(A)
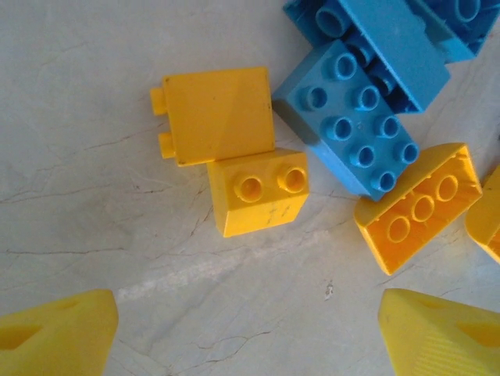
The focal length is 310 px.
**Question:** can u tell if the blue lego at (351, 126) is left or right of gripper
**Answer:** right

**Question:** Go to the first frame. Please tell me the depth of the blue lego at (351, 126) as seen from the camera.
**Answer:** about 11.8 centimetres

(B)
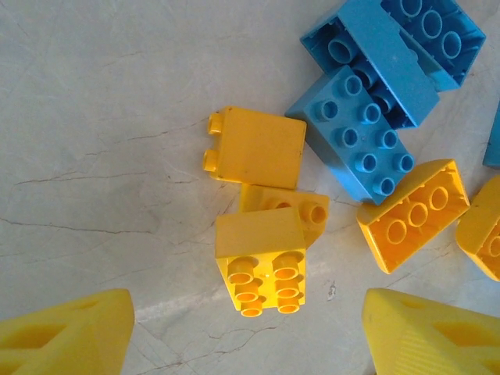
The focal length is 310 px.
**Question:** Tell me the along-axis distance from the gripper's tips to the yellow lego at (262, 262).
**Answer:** about 1.9 centimetres

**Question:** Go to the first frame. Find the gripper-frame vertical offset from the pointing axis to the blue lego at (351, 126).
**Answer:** up by 4.2 centimetres

